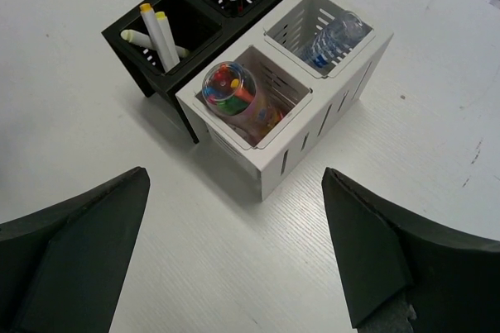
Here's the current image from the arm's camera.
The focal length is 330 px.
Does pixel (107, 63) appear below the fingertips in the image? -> No.
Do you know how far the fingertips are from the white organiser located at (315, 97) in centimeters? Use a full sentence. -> Measured from the fingertips, the white organiser located at (315, 97) is 16.0 centimeters away.
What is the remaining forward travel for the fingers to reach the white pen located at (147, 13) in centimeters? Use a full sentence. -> In the pointing direction, the distance still to close between the jaws and the white pen located at (147, 13) is 22.0 centimeters.
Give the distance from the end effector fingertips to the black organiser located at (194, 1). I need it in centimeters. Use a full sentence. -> Measured from the fingertips, the black organiser located at (194, 1) is 24.9 centimeters away.
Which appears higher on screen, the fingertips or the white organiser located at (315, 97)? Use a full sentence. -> The white organiser located at (315, 97) is higher in the frame.
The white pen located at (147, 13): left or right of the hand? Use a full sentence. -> To reach the white pen located at (147, 13), the hand has to go left.
